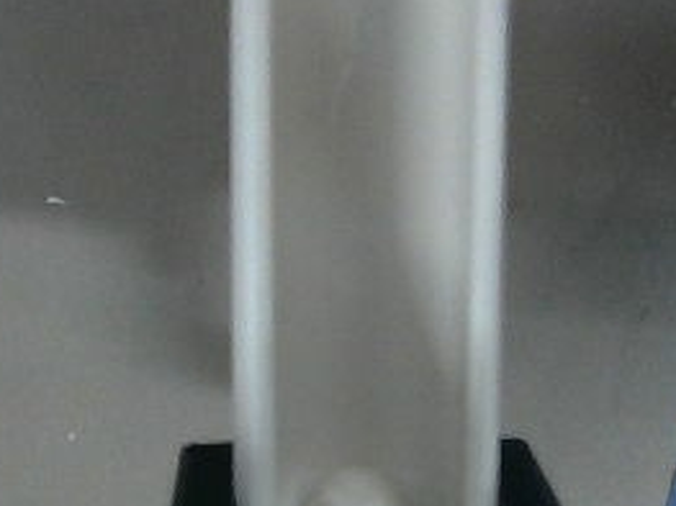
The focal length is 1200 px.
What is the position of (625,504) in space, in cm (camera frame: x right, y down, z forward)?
(5.5, 4.9, 23.6)

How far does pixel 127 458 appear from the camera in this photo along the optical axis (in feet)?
0.744

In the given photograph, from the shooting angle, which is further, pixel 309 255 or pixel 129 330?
pixel 129 330

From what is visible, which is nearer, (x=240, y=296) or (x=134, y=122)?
(x=240, y=296)

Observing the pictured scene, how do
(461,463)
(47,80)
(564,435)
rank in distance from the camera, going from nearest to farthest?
(461,463) < (47,80) < (564,435)

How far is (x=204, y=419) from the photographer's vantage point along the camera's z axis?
226 mm

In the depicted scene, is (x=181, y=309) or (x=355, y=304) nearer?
(x=355, y=304)

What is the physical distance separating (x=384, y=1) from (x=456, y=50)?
12mm

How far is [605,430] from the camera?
23.0 cm

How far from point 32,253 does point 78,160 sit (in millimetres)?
19

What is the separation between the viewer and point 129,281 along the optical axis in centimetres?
21.6

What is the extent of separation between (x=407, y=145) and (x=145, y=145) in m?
0.059

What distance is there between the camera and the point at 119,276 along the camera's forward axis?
0.215 metres

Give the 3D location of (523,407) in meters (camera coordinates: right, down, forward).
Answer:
(0.035, 0.029, 0.228)

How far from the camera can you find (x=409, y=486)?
6.57 inches

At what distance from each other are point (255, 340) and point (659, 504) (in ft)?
0.360

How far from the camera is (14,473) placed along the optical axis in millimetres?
227

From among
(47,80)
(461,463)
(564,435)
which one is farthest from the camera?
(564,435)

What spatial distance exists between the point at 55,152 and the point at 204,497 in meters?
0.088

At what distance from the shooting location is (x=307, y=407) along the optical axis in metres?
0.169

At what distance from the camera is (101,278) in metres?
0.215

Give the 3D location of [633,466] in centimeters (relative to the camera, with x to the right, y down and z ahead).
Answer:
(5.6, 4.1, 23.3)
